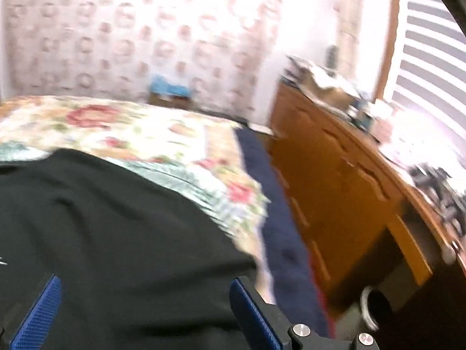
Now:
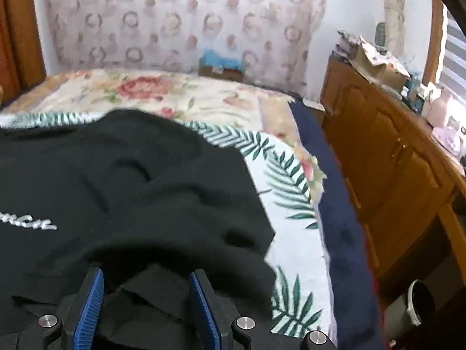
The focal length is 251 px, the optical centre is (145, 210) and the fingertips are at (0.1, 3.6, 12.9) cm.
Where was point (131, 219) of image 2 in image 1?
[73, 257]
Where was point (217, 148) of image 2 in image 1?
[152, 186]
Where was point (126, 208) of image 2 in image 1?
[69, 246]
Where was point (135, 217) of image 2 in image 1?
[77, 254]
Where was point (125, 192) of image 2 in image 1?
[67, 231]
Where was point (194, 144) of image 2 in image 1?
[131, 184]
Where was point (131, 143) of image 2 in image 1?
[73, 184]
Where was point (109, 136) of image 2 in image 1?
[52, 177]
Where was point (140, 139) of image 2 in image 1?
[81, 180]
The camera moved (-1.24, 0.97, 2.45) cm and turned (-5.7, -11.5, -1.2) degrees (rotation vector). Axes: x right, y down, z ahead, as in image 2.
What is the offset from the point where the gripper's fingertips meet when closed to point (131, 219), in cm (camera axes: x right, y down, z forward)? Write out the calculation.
Match in image 1: (73, 257)
Lens distortion: too large to triangulate
Depth by eye ≈ 15.6 cm
Right of the camera = (x - centre x) × depth / focal length = (131 - 145) × 15.6 / 251 = -0.9 cm
Down from the camera = (y - centre y) × depth / focal length = (219 - 210) × 15.6 / 251 = 0.6 cm
From the fingertips = (right, down, depth) - fingertips = (-0.9, 0.6, 15.6) - (0.1, 3.6, 12.9) = (-1.0, -3.0, 2.7) cm
Between the fingers? no
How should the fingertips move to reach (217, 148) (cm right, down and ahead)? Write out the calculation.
Match in image 1: (152, 186)
Lens distortion: too large to triangulate
Depth by eye ≈ 23.5 cm
Right of the camera ≈ 7.1 cm
Down from the camera ≈ -6.0 cm
From the fingertips = (right, down, depth) - fingertips = (7.1, -6.0, 23.5) - (0.1, 3.6, 12.9) = (7.0, -9.6, 10.6) cm
Between the fingers? no
